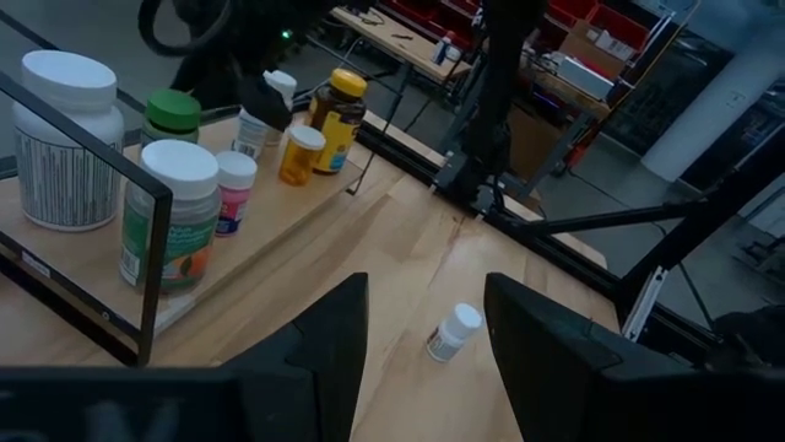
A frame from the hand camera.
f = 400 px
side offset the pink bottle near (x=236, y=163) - left by 15.8 centimetres
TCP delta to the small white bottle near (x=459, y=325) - right by 5.9 centimetres, down by 19.5 centimetres, forward by 27.2 centimetres
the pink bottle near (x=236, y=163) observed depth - 36.7 centimetres
